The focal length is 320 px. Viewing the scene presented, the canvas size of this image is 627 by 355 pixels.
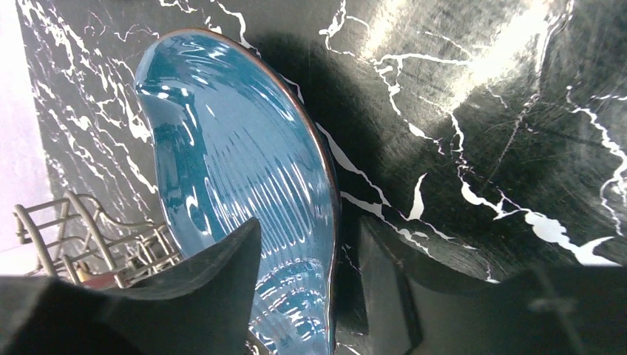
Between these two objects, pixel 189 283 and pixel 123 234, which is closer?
pixel 189 283

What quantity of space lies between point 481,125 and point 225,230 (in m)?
0.166

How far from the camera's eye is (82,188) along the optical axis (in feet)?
1.500

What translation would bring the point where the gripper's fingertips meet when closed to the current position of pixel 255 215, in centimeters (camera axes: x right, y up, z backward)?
(-2.8, -0.4, -4.6)

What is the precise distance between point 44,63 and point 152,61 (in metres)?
0.339

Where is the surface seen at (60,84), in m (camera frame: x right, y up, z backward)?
(-0.305, 0.116, -0.382)

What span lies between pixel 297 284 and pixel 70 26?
1.100ft

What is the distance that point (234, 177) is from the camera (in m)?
0.196

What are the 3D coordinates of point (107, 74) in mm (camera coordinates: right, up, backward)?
(-190, 98, -292)

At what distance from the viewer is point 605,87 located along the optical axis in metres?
0.091

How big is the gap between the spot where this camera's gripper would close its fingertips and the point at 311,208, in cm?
1.7

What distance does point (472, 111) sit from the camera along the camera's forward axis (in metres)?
0.114

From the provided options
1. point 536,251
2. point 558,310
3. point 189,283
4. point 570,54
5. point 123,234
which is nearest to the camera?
point 558,310

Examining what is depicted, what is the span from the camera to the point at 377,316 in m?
0.101

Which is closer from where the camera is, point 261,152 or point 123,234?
point 261,152

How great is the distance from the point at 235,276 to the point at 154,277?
0.023 meters

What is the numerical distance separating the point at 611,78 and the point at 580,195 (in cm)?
3.6

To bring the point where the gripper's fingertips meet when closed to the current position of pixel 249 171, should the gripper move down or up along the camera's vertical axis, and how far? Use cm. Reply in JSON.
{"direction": "up", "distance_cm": 2.3}

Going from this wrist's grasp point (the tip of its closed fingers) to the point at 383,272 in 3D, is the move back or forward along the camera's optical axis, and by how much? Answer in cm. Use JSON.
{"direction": "back", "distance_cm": 5.7}

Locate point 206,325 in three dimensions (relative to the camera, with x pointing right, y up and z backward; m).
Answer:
(-0.023, -0.031, -0.067)

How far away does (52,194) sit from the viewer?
60.2 cm

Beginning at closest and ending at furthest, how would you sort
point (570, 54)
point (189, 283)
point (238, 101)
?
point (189, 283), point (570, 54), point (238, 101)

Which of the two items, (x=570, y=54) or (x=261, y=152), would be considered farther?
(x=261, y=152)

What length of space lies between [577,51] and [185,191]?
21.3 cm

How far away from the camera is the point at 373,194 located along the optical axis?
0.496 feet

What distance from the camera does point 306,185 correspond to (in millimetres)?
162

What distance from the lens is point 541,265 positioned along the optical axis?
0.115 metres
